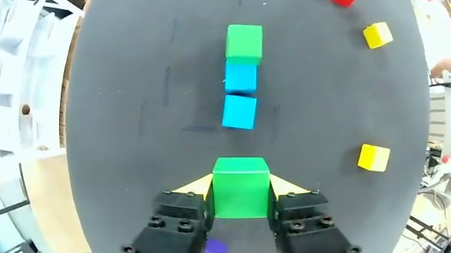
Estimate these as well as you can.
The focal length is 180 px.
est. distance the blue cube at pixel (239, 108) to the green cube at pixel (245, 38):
3 inches.
